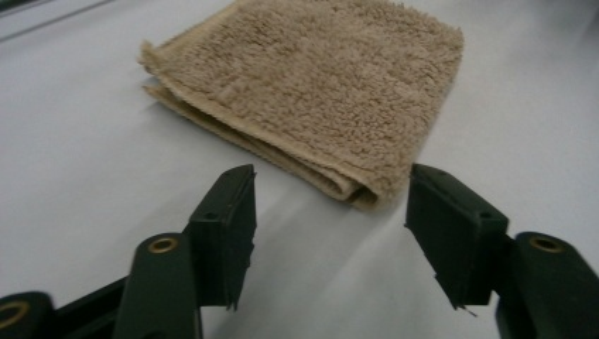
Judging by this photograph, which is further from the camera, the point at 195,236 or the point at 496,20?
the point at 496,20

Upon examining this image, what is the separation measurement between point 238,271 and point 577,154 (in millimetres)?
188

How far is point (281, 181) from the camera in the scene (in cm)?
13.6

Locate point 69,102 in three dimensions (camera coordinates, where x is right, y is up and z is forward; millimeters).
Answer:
(-110, 32, 146)

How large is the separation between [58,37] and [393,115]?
0.184 m

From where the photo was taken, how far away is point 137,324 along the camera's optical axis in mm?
49

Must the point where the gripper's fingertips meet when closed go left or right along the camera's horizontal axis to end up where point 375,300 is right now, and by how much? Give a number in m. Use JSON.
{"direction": "right", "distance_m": 0.019}

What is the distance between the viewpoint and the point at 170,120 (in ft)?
0.480

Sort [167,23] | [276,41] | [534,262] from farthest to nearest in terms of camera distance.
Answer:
1. [167,23]
2. [276,41]
3. [534,262]

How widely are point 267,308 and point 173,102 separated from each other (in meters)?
0.099

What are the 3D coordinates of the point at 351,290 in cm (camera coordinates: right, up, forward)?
(1.9, -4.5, 11.5)

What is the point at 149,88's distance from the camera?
14.4 cm

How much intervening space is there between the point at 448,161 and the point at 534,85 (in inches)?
3.74

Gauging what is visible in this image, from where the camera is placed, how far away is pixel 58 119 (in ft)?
0.460

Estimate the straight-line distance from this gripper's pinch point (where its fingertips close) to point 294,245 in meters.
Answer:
0.027

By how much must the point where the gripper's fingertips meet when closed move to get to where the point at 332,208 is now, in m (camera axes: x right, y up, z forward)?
(0.004, -0.009, 0.018)

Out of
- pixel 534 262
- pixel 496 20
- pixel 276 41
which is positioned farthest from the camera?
pixel 496 20

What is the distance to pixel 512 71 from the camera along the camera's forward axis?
0.636 ft

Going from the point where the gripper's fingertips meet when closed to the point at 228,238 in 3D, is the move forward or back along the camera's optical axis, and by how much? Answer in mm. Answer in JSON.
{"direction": "back", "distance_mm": 46}

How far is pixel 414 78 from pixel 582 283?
0.394 ft

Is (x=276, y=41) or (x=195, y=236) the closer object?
(x=195, y=236)

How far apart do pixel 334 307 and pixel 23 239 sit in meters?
0.117

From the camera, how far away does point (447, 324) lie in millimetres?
113

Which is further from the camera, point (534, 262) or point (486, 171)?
point (486, 171)

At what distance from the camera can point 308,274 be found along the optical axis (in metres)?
0.117

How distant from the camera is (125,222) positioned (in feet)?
0.392

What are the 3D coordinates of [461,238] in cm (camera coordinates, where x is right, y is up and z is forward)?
(3.8, -1.6, 7.3)
